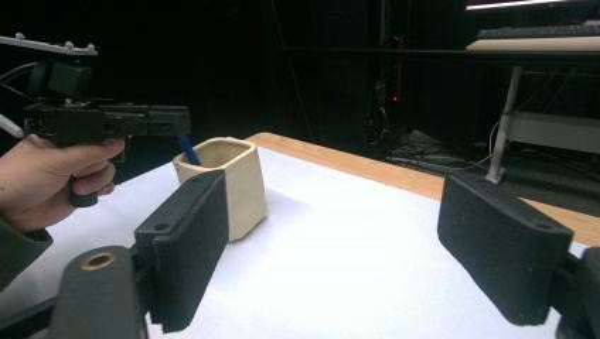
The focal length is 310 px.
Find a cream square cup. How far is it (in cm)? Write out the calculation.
Position in the image: (225, 153)
Edges: (200, 144), (263, 217)
Apparent size = √((263 - 200)² + (217 - 144)²) = 96 px
True size ≈ 12.5 cm
Depth = focal length · true size / apparent size = 310 · 12.5 / 96 = 40.4 cm
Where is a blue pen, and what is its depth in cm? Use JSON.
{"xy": [184, 140], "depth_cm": 34.8}
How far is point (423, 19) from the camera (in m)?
1.745
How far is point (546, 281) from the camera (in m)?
0.066
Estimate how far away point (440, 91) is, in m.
1.859
